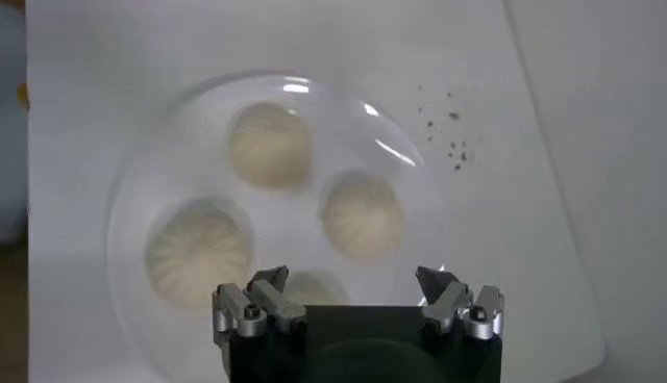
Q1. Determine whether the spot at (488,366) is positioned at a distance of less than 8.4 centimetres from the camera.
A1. No

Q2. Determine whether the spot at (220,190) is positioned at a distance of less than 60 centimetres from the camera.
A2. Yes

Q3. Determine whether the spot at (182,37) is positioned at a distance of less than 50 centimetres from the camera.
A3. Yes

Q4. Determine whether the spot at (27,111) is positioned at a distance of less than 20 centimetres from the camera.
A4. No

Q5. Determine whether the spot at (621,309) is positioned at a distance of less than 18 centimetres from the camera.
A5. No

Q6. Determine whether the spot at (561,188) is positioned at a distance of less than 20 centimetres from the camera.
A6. No

